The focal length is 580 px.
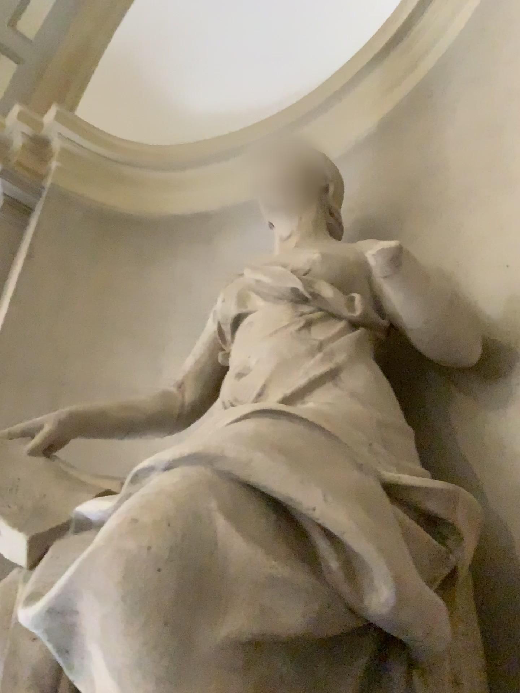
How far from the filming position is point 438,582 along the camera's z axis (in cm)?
132

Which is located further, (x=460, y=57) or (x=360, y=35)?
(x=360, y=35)

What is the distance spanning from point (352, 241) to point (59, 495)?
1.91 m

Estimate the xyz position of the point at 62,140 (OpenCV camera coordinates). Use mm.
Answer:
(-1325, -1360, 3875)

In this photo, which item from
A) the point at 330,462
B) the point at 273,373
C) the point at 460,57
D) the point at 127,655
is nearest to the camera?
the point at 127,655

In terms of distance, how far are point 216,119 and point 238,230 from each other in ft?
3.69

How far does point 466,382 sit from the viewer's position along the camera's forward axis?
6.95ft

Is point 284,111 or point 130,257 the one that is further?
point 284,111

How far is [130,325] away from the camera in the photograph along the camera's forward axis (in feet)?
11.1

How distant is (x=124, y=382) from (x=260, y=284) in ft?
4.52

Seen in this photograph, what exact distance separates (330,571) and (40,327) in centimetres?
258

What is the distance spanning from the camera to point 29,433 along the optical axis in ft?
6.13

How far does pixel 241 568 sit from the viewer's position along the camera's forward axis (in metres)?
0.98

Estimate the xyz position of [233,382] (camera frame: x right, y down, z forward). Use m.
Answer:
(-0.09, 0.12, 1.84)

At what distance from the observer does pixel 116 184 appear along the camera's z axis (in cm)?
392

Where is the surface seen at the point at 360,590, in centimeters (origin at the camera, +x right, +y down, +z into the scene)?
(18, 44, 104)

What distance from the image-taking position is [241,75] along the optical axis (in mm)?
4301

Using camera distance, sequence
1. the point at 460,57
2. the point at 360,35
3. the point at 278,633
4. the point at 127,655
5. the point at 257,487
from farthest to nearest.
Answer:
the point at 360,35, the point at 460,57, the point at 257,487, the point at 278,633, the point at 127,655

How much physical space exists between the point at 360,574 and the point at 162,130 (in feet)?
12.9

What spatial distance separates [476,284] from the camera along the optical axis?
87.3 inches

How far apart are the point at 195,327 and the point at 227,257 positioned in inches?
21.3

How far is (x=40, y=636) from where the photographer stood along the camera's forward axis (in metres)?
1.08

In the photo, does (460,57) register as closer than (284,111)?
Yes
